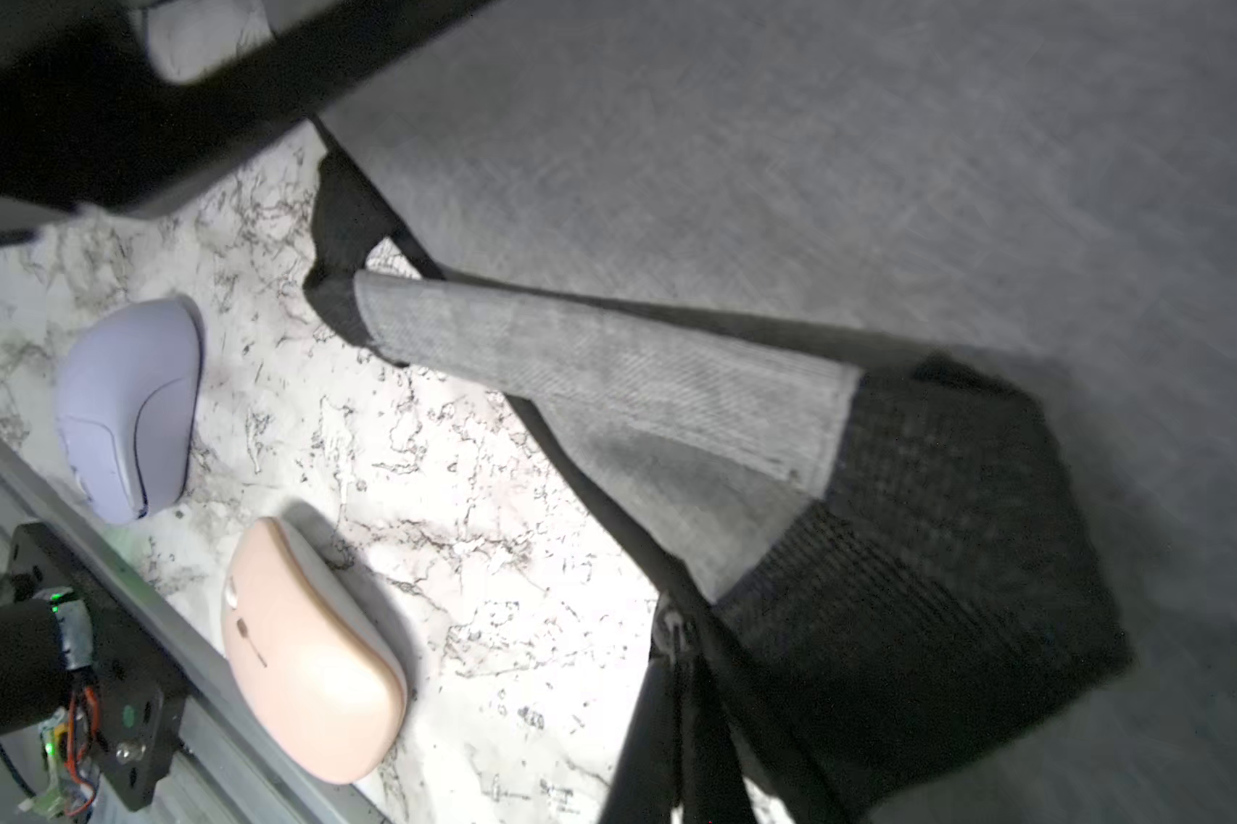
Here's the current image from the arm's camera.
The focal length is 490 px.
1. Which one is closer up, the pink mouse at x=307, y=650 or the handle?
The handle.
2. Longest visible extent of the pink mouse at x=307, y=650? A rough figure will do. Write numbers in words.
Ten centimetres.
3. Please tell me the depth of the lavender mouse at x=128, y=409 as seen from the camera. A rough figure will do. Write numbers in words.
Twenty-three centimetres.
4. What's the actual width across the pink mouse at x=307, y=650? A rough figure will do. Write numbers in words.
Six centimetres.
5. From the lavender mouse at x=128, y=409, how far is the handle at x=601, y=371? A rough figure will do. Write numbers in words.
Twenty-nine centimetres.
